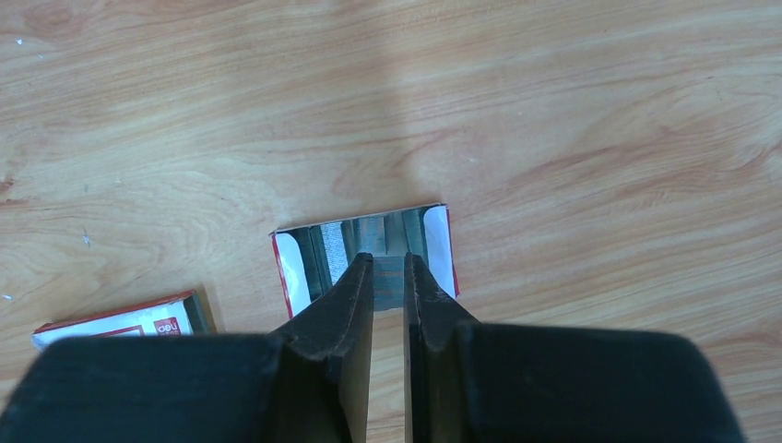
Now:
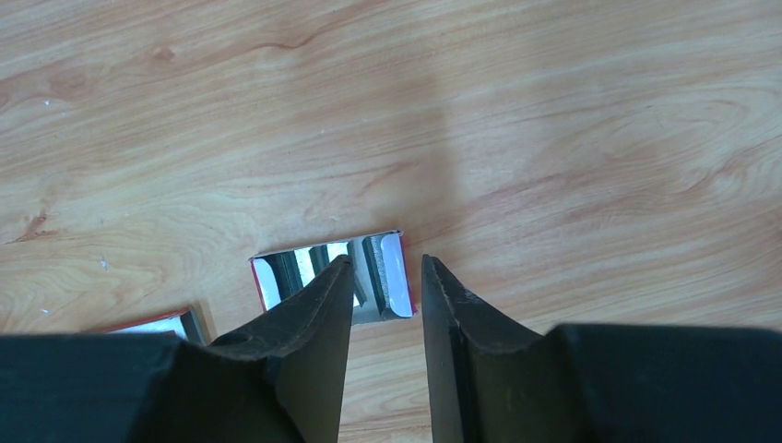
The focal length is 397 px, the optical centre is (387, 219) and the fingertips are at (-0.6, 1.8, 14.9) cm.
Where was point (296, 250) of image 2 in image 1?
[323, 225]
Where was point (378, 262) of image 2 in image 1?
[420, 239]
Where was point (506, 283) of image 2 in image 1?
[552, 264]
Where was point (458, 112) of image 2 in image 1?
[513, 74]
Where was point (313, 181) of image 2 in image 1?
[346, 147]
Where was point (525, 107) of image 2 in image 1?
[583, 73]
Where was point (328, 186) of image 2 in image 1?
[363, 153]
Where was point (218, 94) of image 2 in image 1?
[238, 42]
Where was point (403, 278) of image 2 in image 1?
[448, 256]
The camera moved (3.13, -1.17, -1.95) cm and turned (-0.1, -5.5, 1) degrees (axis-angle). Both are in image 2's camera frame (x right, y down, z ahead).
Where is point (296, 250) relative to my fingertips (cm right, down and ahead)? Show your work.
In image 1: (323, 225)
Lens distortion: small
Corrected for the turn = (323, 225) rotated by (0.1, 5.5, -1) degrees = (362, 225)
Parallax in x = 362 - 296 = 66 px
Pixels from centre = 362 - 387 = -25 px
Depth = (focal length · move right - pixels from centre · move ahead) / parallax = (397 · 3.13 - (-25) · (-1.95)) / 66 = (1242.61 - 48.75) / 66 = 1193.86 / 66 = 18.1 cm
Right of the camera = (x - centre x) · depth / focal length = (296 - 387) · 18.1 / 397 = -4.1 cm
Down from the camera = (y - centre y) · depth / focal length = (250 - 219) · 18.1 / 397 = 1.4 cm
From the fingertips = (right, down, depth) - fingertips = (-4.1, 1.4, 18.1) - (-0.6, 1.8, 14.9) = (-3.5, -0.4, 3.2) cm
Would the fingertips close on that exact spot? no
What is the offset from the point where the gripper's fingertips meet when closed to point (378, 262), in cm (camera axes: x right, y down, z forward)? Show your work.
In image 1: (420, 239)
Lens distortion: small
Corrected for the turn = (420, 239) rotated by (0.1, 5.5, -1) degrees = (459, 238)
Parallax in x = 459 - 378 = 81 px
Pixels from centre = 459 - 387 = 72 px
Depth = (focal length · move right - pixels from centre · move ahead) / parallax = (397 · 3.13 - 72 · (-1.95)) / 81 = (1242.61 - (-140.4)) / 81 = 1383.01 / 81 = 17.1 cm
Right of the camera = (x - centre x) · depth / focal length = (378 - 387) · 17.1 / 397 = -0.4 cm
Down from the camera = (y - centre y) · depth / focal length = (262 - 219) · 17.1 / 397 = 1.9 cm
From the fingertips = (right, down, depth) - fingertips = (-0.4, 1.9, 17.1) - (-0.6, 1.8, 14.9) = (0.2, 0.1, 2.2) cm
Would the fingertips close on that exact spot? maybe
